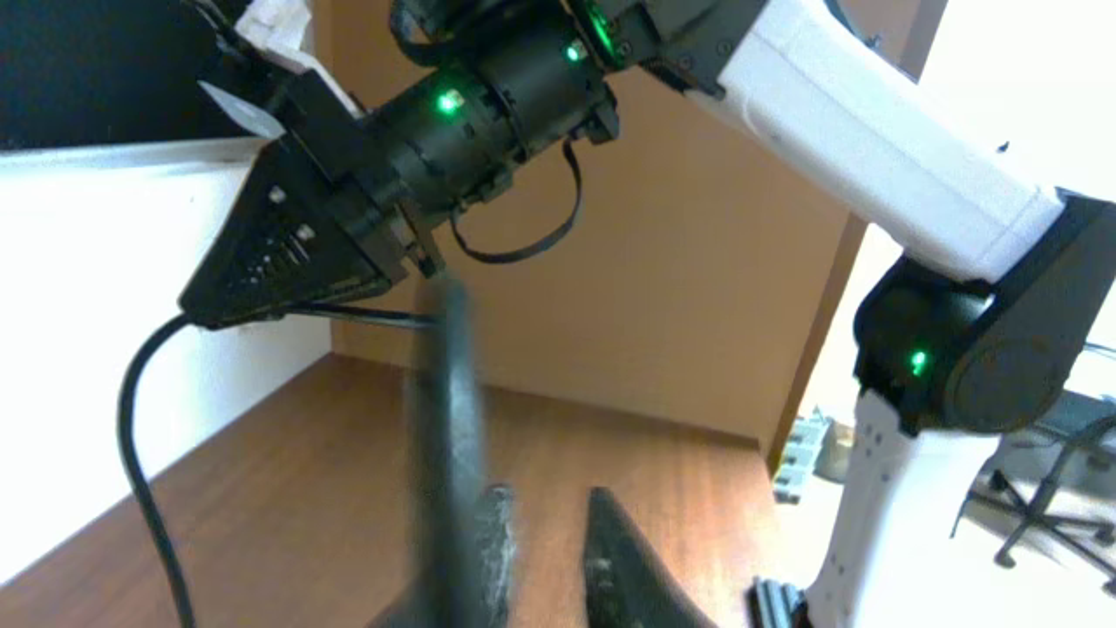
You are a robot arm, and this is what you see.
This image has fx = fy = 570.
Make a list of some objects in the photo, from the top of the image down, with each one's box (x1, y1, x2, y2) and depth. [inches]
brown cardboard panel: [330, 2, 847, 447], 36.2 in
white panel: [0, 148, 330, 583], 23.1 in
black office chair: [968, 392, 1116, 597], 77.0 in

